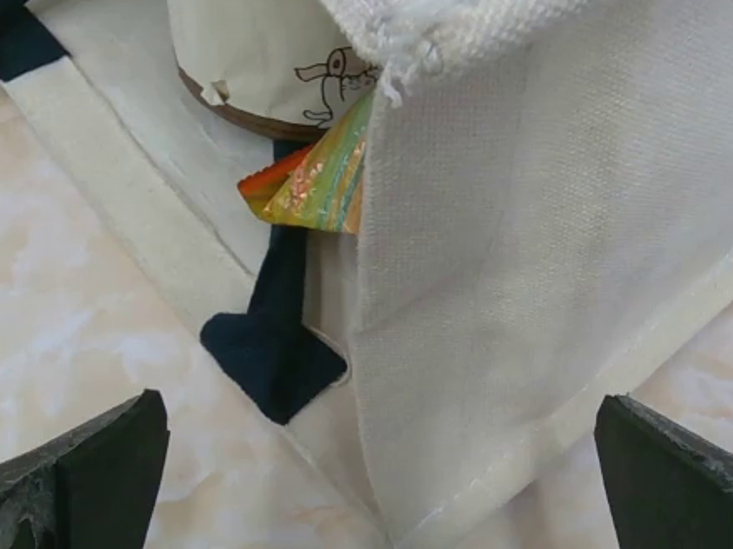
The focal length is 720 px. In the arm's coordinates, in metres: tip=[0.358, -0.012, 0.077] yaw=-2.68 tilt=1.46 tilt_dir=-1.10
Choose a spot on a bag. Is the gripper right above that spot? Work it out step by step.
Bag: at (381, 411)
Spot straight below the gripper: (382, 414)
Gap right in the picture ~ 0.000 m
Gap up in the picture ~ -0.001 m
Picture right, in the arm's axes = (cos(yaw), sin(yaw)) = (cos(-2.68), sin(-2.68)) = (-0.895, -0.445)
Picture up, in the arm's axes = (-sin(yaw), cos(yaw)) = (0.445, -0.895)
Move = gap right * picture right + gap up * picture up = 0.000 * (-0.895, -0.445) + (-0.001) * (0.445, -0.895) = (0.000, 0.001) m
Goal = tip + move = (0.358, -0.012) + (0.000, 0.001) = (0.358, -0.011) m
Length of the move = sqrt(0.000**2 + 0.001**2) = 0.001 m
Lined up (within 0.02 m)? 0.001 < 0.02, so yes
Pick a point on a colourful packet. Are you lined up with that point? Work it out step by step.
Colourful packet: at (319, 177)
Spot straight below the gripper: (382, 414)
Gap right in the picture ~ -0.020 m
Gap up in the picture ~ 0.081 m
Picture right, in the arm's axes = (cos(yaw), sin(yaw)) = (cos(-2.68), sin(-2.68)) = (-0.895, -0.445)
Picture up, in the arm's axes = (-sin(yaw), cos(yaw)) = (0.445, -0.895)
Move = gap right * picture right + gap up * picture up = -0.020 * (-0.895, -0.445) + 0.081 * (0.445, -0.895) = (0.054, -0.064) m
Goal = tip + move = (0.358, -0.012) + (0.054, -0.064) = (0.412, -0.076) m
Length of the move = sqrt(0.054**2 + (-0.064)**2) = 0.084 m
Lined up (within 0.02 m)? 0.084 >= 0.02, so no
